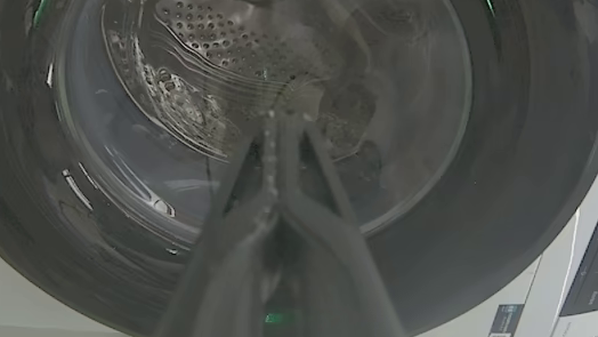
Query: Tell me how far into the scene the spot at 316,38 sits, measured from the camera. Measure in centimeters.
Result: 43.2 cm
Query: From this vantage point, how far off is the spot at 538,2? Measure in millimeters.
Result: 338 mm
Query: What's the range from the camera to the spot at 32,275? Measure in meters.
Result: 0.470 m
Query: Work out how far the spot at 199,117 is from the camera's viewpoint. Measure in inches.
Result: 19.3 in
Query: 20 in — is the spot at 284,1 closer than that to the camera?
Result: Yes
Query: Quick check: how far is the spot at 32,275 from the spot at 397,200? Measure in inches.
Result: 12.1 in
